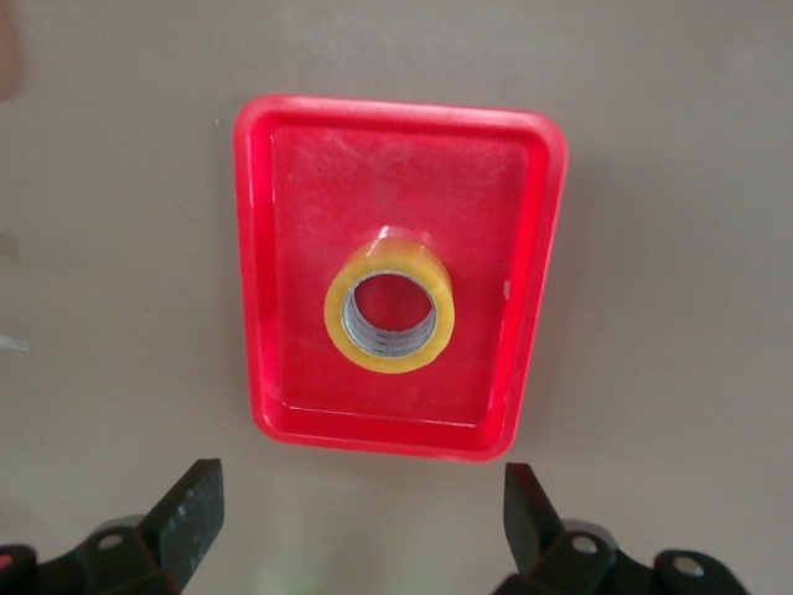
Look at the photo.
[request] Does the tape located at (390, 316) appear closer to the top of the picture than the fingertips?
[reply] Yes
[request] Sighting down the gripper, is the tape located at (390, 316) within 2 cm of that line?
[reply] Yes
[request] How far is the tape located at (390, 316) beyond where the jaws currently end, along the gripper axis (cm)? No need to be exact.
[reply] 30 cm
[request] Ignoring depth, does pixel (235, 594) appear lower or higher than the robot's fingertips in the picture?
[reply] Lower
